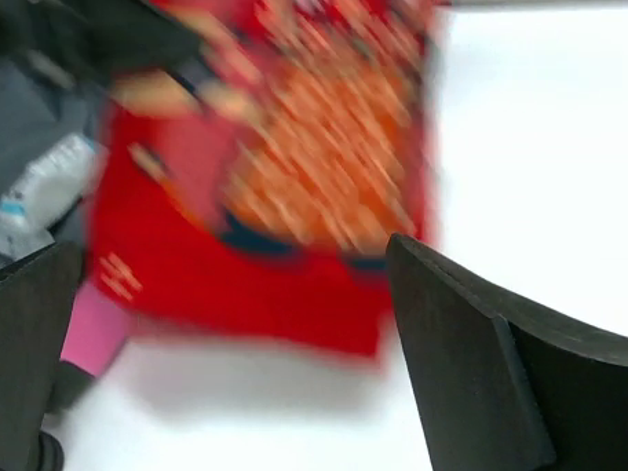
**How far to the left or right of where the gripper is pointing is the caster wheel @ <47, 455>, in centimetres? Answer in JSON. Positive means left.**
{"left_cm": 15}

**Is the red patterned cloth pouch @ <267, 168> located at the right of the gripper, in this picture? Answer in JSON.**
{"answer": true}

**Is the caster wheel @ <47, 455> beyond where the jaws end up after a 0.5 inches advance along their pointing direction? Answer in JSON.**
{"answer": true}

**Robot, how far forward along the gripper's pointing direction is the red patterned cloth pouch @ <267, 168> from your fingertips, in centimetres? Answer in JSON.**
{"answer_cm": 10}

